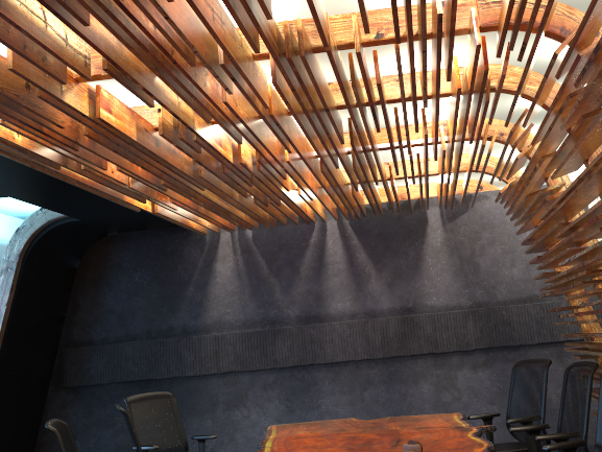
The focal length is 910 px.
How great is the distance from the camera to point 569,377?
6783 millimetres

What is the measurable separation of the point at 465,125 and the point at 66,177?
3.12 meters

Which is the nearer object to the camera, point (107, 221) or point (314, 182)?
point (314, 182)

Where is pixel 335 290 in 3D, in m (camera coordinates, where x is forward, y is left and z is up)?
(11.18, -0.41, -0.75)

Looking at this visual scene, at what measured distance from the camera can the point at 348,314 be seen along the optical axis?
36.5 feet

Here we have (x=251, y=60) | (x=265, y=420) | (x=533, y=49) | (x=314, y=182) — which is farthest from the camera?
(x=265, y=420)

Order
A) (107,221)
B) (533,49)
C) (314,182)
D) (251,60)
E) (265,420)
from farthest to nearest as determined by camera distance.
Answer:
(265,420) > (107,221) > (314,182) > (251,60) > (533,49)

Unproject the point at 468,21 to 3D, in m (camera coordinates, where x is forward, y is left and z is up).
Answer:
(4.90, -0.92, 1.11)

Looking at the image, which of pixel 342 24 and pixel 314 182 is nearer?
pixel 342 24

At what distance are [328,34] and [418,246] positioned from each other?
680cm

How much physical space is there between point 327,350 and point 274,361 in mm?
631

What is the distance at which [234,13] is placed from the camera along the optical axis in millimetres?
3873

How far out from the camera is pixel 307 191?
8931 mm

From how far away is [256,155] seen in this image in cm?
708

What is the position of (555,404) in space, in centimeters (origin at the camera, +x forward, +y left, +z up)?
(1071, -286, -197)

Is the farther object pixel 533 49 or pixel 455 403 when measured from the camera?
pixel 455 403

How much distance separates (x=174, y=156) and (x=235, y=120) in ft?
4.20

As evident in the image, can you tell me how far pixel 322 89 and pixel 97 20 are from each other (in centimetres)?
189

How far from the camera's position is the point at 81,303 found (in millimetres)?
11586

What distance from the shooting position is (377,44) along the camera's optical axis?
5.03 m

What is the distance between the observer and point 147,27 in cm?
400

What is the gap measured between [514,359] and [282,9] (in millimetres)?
6422

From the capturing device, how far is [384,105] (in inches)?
225
